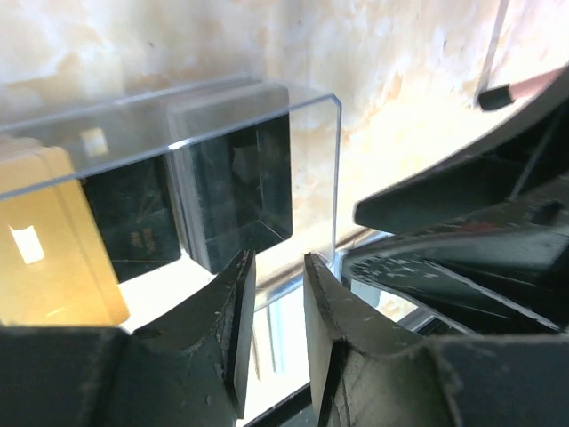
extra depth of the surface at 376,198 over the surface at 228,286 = 74 mm
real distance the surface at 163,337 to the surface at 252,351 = 247 mm
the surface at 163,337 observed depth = 69 mm
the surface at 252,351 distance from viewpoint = 300 mm
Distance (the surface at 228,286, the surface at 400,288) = 86 mm
